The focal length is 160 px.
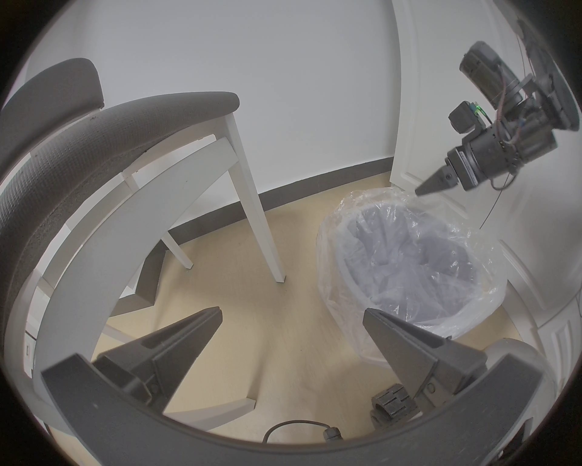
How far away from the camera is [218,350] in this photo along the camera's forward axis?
0.32 metres

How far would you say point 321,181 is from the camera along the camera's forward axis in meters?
0.72

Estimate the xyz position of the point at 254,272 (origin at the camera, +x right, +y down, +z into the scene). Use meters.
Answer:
(-0.116, 0.126, 0.488)

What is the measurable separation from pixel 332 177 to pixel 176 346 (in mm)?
793

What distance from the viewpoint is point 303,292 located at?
1.368ft

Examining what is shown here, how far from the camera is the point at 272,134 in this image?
517 mm

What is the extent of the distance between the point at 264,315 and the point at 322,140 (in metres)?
0.68

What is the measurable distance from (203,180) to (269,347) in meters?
0.38

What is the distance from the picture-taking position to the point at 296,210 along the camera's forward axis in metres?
0.68

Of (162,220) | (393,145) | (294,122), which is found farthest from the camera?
(393,145)

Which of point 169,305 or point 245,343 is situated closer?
point 245,343

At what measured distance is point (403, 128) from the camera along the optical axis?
41.3cm

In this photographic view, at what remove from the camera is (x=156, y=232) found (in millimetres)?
98

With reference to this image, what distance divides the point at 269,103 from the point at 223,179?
325 mm

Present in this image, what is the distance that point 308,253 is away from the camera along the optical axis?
0.51m

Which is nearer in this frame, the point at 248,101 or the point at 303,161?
the point at 248,101

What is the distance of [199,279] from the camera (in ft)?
1.62

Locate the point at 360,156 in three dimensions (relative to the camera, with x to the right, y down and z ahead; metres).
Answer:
(0.358, -0.388, 0.708)

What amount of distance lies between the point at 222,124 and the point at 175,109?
4.14 inches

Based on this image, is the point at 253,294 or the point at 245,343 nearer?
the point at 245,343

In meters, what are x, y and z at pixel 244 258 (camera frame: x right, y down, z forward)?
(-0.163, 0.091, 0.534)

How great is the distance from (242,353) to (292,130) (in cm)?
72.9

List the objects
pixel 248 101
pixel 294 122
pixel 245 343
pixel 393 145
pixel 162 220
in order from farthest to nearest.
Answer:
pixel 393 145 → pixel 294 122 → pixel 248 101 → pixel 245 343 → pixel 162 220
